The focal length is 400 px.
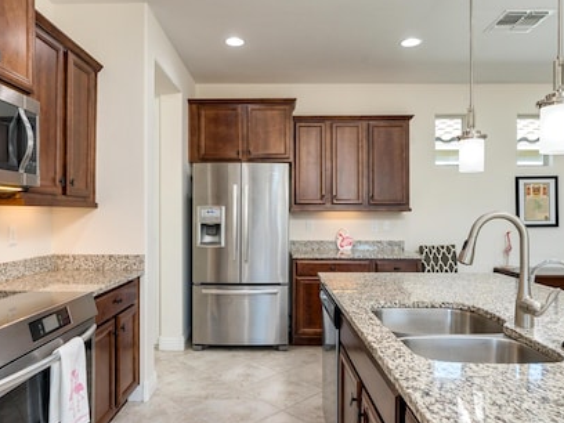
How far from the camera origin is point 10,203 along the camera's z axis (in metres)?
2.04

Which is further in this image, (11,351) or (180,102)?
(180,102)

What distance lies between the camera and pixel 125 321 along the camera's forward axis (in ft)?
8.30

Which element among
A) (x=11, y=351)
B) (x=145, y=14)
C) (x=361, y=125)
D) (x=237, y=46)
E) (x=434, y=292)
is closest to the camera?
(x=11, y=351)

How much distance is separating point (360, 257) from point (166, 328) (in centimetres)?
204

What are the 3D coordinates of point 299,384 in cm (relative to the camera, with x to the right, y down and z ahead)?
(13, 136, 313)

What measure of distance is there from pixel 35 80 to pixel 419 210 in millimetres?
3961

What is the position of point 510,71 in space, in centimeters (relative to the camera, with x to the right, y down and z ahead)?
(240, -147, 427)

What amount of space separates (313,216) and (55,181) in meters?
2.86

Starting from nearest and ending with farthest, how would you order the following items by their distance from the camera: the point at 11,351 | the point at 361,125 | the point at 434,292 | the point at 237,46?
the point at 11,351 < the point at 434,292 < the point at 237,46 < the point at 361,125

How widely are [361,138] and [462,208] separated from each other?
150cm

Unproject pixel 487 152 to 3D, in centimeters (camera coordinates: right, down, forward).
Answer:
(240, -69, 475)

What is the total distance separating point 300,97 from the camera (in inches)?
184

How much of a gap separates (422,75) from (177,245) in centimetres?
317

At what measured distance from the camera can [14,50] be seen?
5.98 feet

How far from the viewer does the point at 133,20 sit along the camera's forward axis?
9.34ft

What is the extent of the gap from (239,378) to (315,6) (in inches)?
115

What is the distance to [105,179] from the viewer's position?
286cm

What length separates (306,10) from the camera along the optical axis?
2.93 metres

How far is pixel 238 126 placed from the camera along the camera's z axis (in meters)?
4.07

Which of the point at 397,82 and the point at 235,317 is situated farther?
the point at 397,82

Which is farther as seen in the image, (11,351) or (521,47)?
(521,47)

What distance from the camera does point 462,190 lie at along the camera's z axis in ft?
15.5
